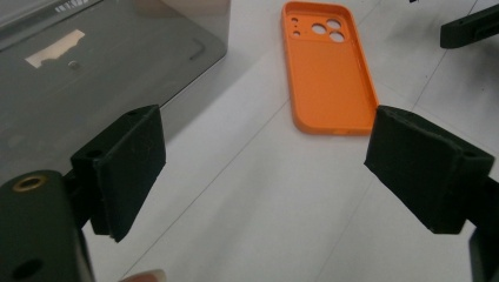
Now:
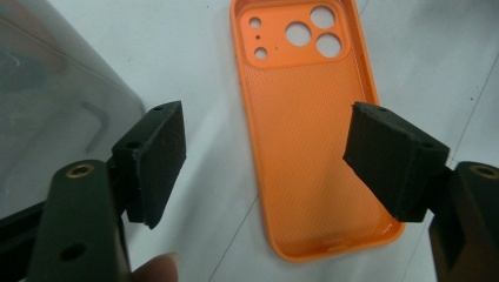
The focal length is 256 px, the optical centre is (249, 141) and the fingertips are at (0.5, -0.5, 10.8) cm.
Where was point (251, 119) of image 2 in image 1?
[289, 58]
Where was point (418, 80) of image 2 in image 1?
[392, 62]
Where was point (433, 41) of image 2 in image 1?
[401, 46]
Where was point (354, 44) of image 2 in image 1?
[352, 37]
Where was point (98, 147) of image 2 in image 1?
[198, 59]
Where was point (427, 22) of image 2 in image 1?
[397, 38]
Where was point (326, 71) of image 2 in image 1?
[335, 47]
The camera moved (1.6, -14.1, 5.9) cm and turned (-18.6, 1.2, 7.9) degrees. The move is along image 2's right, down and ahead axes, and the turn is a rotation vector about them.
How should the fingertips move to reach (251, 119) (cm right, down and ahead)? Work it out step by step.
Same point in image 1: (289, 58)
Lens distortion: small
With the camera's turn undone = (289, 58) rotated by (18.6, -1.2, -7.9) degrees = (270, -54)
Disparity in y = -54 - 119 = -173 px
Pixels from centre = -54 - 141 = -195 px
Depth = (focal length × move down - pixels from centre × move ahead) / disparity = (256 × (-14.1) - (-195) × 5.9) / (-173) = (-3609.6 - (-1150.5)) / (-173) = -2459.1 / (-173) = 14.2 cm
Right of the camera = (x - centre x) × depth / focal length = (251 - 249) × 14.2 / 256 = 0.1 cm
Down from the camera = (y - centre y) × depth / focal length = (119 - 141) × 14.2 / 256 = -1.2 cm
From the fingertips = (right, down, depth) - fingertips = (0.1, -1.2, 14.2) - (0.5, -0.5, 10.8) = (-0.4, -0.7, 3.4) cm
Between the fingers? no
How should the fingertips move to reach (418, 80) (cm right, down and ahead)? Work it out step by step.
Same point in image 1: (392, 62)
Lens distortion: small
With the camera's turn undone = (392, 62) rotated by (18.6, -1.2, -7.9) degrees = (391, -65)
Disparity in y = -65 - 80 = -145 px
Pixels from centre = -65 - 141 = -206 px
Depth = (focal length × move down - pixels from centre × move ahead) / disparity = (256 × (-14.1) - (-206) × 5.9) / (-145) = (-3609.6 - (-1215.4)) / (-145) = -2394.2 / (-145) = 16.5 cm
Right of the camera = (x - centre x) × depth / focal length = (418 - 249) × 16.5 / 256 = 10.9 cm
Down from the camera = (y - centre y) × depth / focal length = (80 - 141) × 16.5 / 256 = -3.9 cm
From the fingertips = (right, down, depth) - fingertips = (10.9, -3.9, 16.5) - (0.5, -0.5, 10.8) = (10.4, -3.4, 5.7) cm
Between the fingers? no
